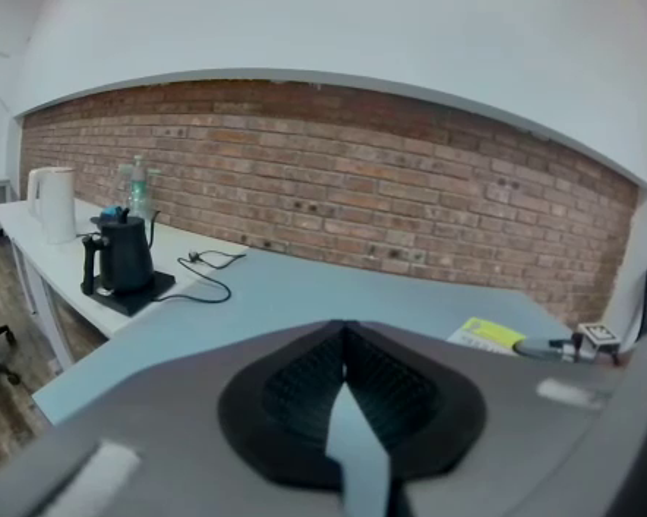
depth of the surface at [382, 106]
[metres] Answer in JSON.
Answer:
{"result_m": 0.642}
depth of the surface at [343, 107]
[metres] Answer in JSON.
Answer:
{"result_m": 0.665}
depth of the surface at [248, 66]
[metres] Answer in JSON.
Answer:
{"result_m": 0.546}
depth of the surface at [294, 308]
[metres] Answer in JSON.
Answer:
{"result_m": 0.567}
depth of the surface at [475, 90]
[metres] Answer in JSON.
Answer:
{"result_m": 0.466}
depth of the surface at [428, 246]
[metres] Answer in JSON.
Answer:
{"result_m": 0.790}
